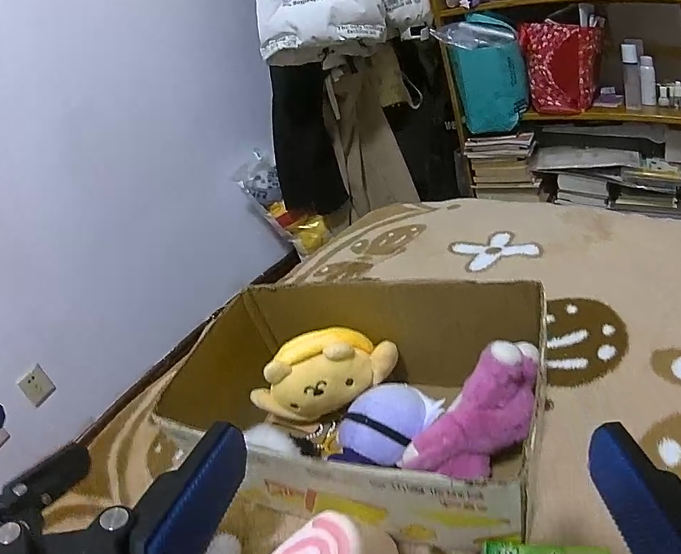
When the open cardboard box at pixel (x=391, y=495) and the purple plush at pixel (x=384, y=425) are compared by distance to the camera, the closer is the open cardboard box.
The camera is separated from the point at (x=81, y=134) by 967 mm.
The yellow plush at pixel (x=321, y=376) lies at roughly 318 mm from the camera.
As for the point at (x=515, y=136) and the point at (x=257, y=39), the farther away is the point at (x=257, y=39).
